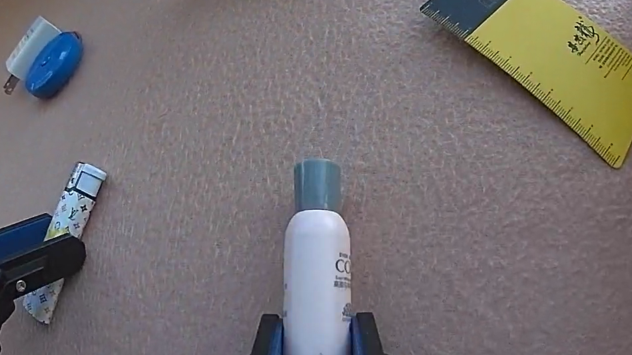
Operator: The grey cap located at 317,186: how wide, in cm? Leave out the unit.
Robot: 1.4
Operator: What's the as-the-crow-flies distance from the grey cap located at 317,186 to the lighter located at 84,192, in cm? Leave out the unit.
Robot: 12.2
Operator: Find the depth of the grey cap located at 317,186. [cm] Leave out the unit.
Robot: 12.0
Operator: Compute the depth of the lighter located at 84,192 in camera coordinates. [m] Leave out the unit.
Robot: 0.173
